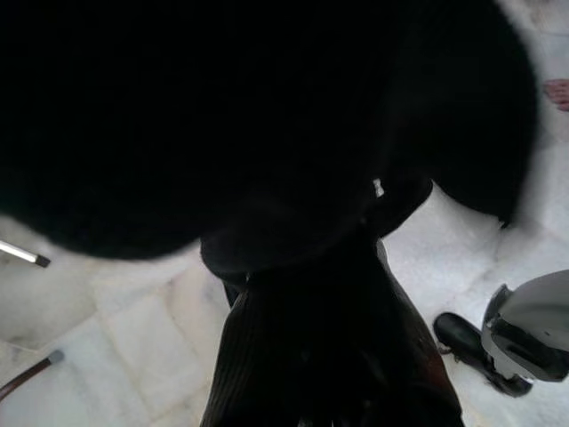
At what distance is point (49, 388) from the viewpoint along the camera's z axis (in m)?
0.785

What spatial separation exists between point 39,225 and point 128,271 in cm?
86.8

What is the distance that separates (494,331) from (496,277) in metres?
0.394

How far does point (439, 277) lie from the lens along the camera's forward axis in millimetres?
780

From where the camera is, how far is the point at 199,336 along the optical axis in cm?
78.1

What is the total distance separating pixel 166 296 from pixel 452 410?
0.831 m

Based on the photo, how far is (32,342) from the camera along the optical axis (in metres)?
0.826

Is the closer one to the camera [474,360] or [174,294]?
[474,360]

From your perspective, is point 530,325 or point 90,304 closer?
point 530,325

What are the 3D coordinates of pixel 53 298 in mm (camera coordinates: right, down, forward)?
(-566, 210, 857)

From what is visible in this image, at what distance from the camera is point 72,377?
78.4 cm

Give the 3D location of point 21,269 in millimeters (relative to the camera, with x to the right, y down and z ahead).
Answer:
(-673, 147, 898)

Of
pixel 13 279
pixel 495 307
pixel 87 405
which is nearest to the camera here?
pixel 495 307

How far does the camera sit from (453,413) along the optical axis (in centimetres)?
6.5

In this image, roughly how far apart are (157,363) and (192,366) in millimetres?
78

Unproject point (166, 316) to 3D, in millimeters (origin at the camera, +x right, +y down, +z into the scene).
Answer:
(-276, 235, 804)

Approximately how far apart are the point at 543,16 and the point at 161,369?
48.59 inches

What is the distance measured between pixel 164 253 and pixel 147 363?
32.52 inches

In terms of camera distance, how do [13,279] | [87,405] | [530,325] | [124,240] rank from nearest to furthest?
[124,240] → [530,325] → [87,405] → [13,279]

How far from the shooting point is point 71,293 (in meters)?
0.856

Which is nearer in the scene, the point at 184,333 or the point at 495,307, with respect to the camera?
the point at 495,307

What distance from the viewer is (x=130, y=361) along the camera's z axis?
779 millimetres

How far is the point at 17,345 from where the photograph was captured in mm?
828
